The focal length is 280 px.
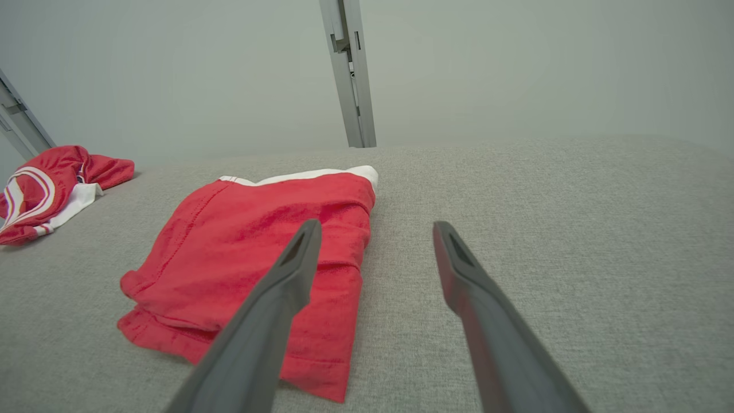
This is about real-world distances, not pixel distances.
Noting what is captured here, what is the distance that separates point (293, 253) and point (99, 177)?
539 mm

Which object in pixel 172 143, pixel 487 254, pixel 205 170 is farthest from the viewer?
pixel 172 143

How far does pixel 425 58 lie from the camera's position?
2.003 ft

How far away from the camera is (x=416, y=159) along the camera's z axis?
37.1cm

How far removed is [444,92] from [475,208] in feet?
1.529

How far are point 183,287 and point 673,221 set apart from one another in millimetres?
381

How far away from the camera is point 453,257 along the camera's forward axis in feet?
0.290

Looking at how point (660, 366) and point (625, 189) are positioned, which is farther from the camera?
point (625, 189)

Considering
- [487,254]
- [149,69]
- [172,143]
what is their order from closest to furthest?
1. [487,254]
2. [149,69]
3. [172,143]

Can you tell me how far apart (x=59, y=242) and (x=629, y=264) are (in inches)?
22.73

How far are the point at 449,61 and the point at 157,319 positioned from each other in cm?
65.5

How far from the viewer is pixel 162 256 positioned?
0.689ft

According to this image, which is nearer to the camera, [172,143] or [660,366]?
[660,366]

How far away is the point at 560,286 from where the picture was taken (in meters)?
0.192

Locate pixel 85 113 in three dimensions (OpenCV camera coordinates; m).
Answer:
(-0.825, -0.267, 0.797)

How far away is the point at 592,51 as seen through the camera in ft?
1.832

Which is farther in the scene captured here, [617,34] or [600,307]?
[617,34]

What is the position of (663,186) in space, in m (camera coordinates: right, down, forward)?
(0.291, -0.018, 0.265)

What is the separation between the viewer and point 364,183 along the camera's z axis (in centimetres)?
24.7

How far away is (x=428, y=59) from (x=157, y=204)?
1.872 ft

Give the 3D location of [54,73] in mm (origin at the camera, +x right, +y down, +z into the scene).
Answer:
(-866, -364, 734)

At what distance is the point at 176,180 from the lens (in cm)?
41.8

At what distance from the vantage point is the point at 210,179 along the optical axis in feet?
1.324
